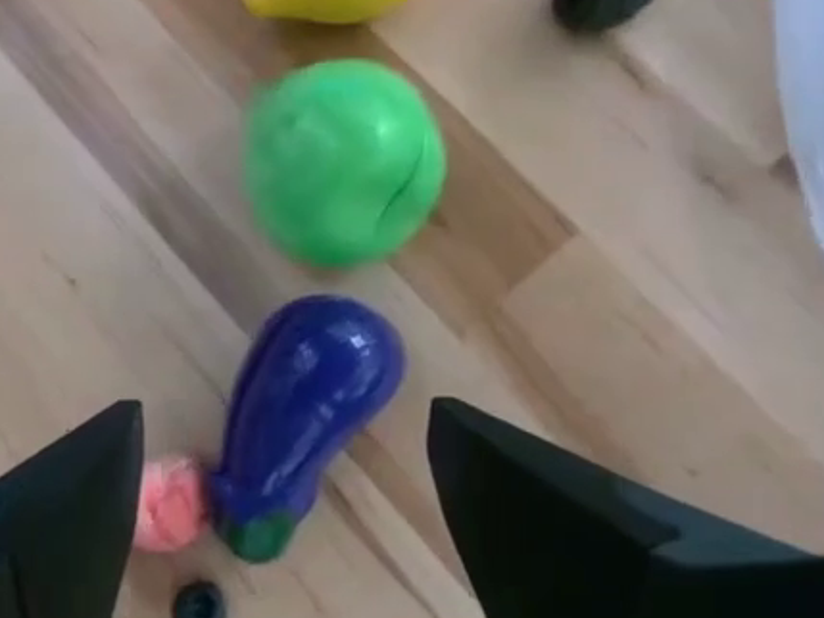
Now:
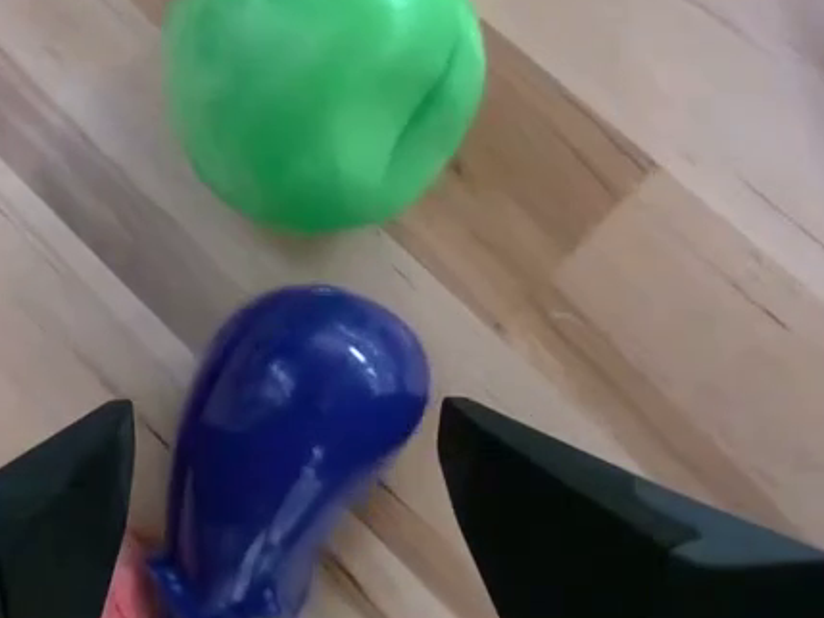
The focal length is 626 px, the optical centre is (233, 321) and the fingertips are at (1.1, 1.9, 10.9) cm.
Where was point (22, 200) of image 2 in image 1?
[133, 220]
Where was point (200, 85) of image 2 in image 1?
[262, 170]
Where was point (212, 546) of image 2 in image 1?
[251, 466]
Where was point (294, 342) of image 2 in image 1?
[316, 332]
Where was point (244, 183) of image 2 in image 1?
[287, 232]
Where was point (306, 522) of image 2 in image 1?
[313, 456]
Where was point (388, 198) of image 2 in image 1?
[378, 248]
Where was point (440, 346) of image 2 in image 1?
[417, 342]
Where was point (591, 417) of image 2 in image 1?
[519, 400]
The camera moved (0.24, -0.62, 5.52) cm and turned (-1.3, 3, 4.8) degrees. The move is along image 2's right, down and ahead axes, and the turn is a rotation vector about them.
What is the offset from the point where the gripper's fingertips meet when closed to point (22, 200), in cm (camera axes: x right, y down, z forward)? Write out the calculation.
Same point in image 1: (133, 220)
Lens distortion: small
Corrected for the turn = (133, 220) rotated by (1.3, -3, -4.8) degrees = (90, 215)
Disparity in x = 90 - 22 = 68 px
Pixels from centre = 90 - 233 = -143 px
Depth = (focal length * move right - pixels from centre * move ahead) / disparity = (626 * 0.24 - (-143) * 5.52) / 68 = (150.24 - (-789.36)) / 68 = 939.6 / 68 = 13.8 cm
Right of the camera = (x - centre x) * depth / focal length = (22 - 233) * 13.8 / 626 = -4.7 cm
Down from the camera = (y - centre y) * depth / focal length = (200 - 321) * 13.8 / 626 = -2.7 cm
From the fingertips = (right, down, depth) - fingertips = (-4.7, -2.7, 13.8) - (1.1, 1.9, 10.9) = (-5.8, -4.6, 2.9) cm
Between the fingers? no
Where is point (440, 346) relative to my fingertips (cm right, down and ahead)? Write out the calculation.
Same point in image 1: (417, 342)
Lens distortion: small
Corrected for the turn = (417, 342) rotated by (1.3, -3, -4.8) degrees = (382, 314)
Disparity in x = 382 - 440 = -58 px
Pixels from centre = 382 - 233 = 149 px
Depth = (focal length * move right - pixels from centre * move ahead) / disparity = (626 * 0.24 - 149 * 5.52) / (-58) = (150.24 - 822.48) / (-58) = -672.24 / (-58) = 11.6 cm
Right of the camera = (x - centre x) * depth / focal length = (440 - 233) * 11.6 / 626 = 3.8 cm
Down from the camera = (y - centre y) * depth / focal length = (346 - 321) * 11.6 / 626 = 0.5 cm
From the fingertips = (right, down, depth) - fingertips = (3.8, 0.5, 11.6) - (1.1, 1.9, 10.9) = (2.7, -1.4, 0.7) cm
Between the fingers? maybe
